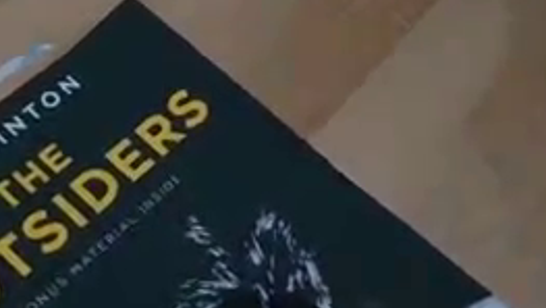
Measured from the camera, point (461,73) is 0.32 metres away.
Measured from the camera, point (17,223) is 0.18 metres away.
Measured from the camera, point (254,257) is 0.20 metres away.
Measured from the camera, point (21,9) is 0.27 metres away.
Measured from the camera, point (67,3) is 0.28 metres away.
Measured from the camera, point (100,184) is 0.20 metres away.
